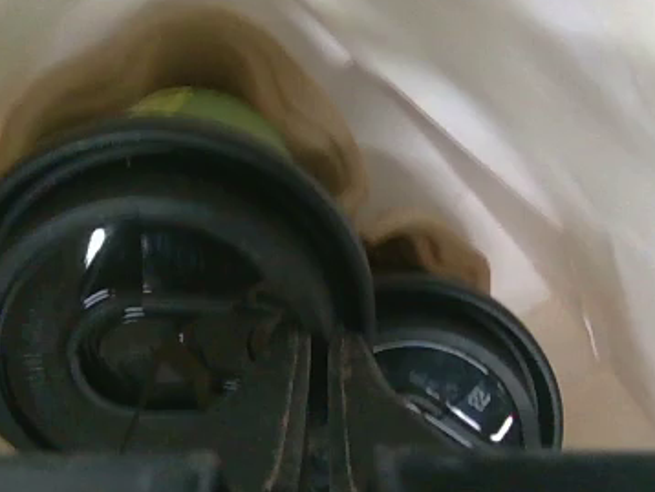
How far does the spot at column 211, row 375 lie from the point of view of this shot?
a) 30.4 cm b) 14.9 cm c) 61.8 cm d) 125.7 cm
b
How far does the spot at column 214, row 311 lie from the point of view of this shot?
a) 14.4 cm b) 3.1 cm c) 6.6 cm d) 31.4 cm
a
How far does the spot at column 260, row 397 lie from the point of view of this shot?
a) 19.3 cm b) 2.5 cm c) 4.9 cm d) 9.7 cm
d
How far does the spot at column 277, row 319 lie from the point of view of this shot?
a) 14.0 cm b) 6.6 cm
a
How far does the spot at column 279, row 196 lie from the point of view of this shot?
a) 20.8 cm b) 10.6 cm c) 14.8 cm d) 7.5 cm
c
